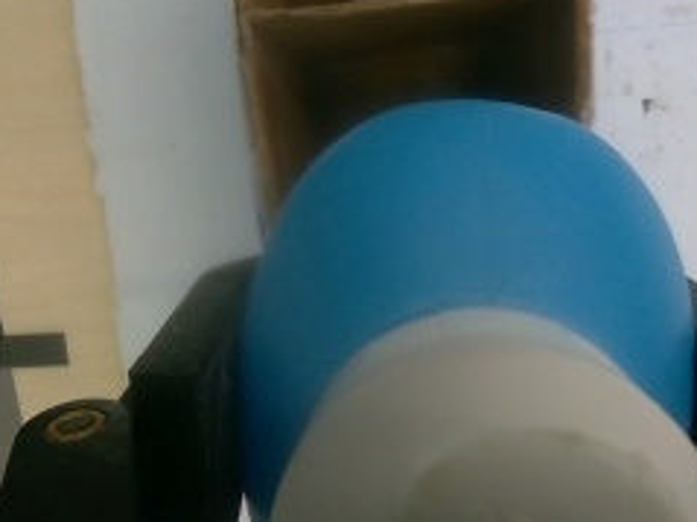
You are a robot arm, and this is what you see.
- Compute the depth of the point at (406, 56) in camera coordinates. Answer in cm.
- about 33.8 centimetres
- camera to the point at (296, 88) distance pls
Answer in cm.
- about 26.3 centimetres
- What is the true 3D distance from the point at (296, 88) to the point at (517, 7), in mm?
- about 94 millimetres
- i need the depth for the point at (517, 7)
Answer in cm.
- about 22.1 centimetres
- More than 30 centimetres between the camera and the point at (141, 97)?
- yes
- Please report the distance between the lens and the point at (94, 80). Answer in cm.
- about 35.7 centimetres
